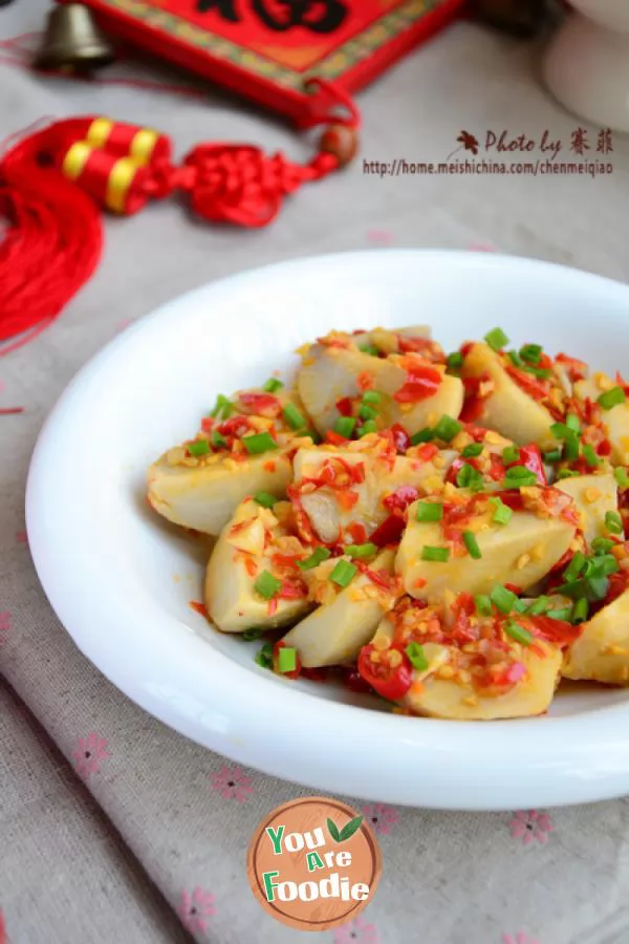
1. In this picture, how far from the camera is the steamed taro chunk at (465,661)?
37.2 centimeters.
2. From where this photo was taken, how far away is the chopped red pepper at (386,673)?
37.3 centimeters.
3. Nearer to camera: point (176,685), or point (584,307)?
Point (176,685).
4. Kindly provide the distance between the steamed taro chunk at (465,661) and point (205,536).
10.0 centimeters.
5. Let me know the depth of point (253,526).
39.9 centimeters.
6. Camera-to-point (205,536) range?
43.5 centimeters.
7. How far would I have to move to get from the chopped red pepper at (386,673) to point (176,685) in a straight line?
5.4 centimeters.
